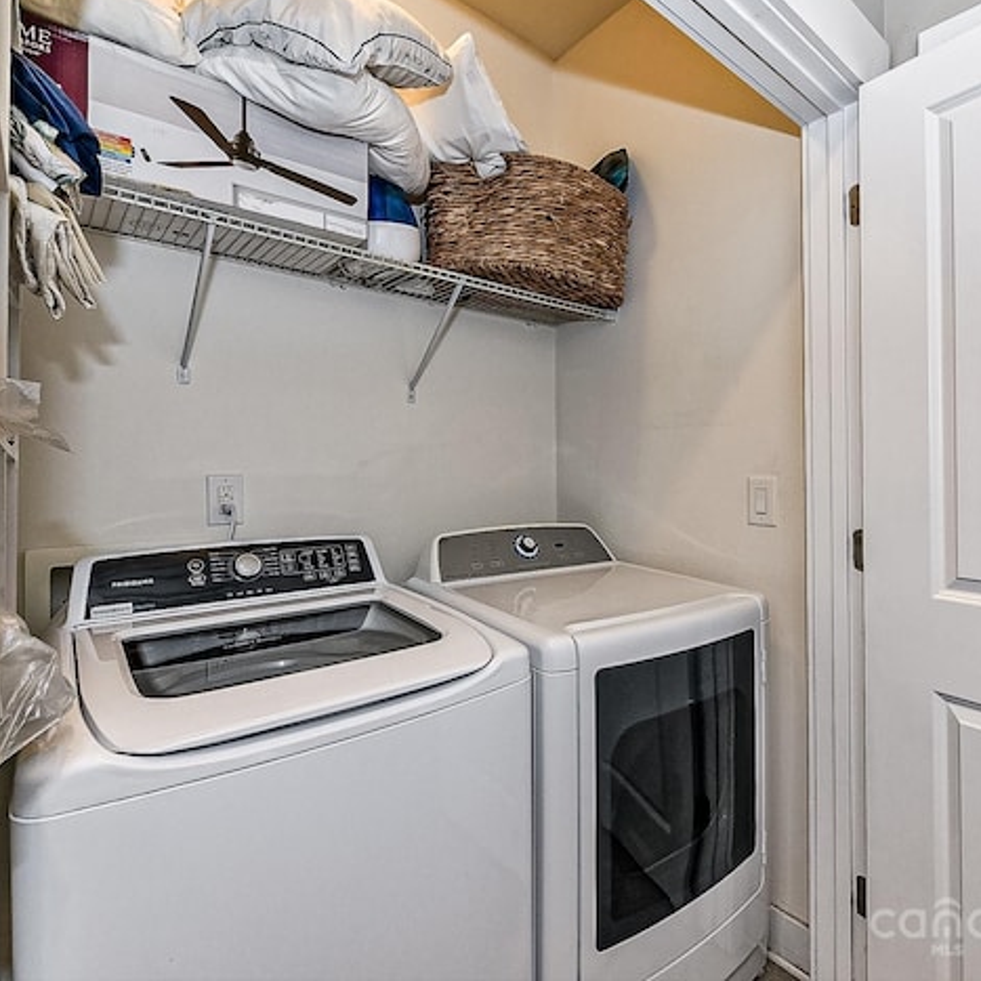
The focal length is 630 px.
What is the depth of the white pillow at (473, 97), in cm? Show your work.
Edges: (445, 51), (503, 171)
Physical size ≈ 33.8 cm
Size in pixels = √((503 - 445)² + (171 - 51)²) = 133 px
Depth = focal length · physical size / size in pixels = 630 · 33.8 / 133 = 160.1 cm
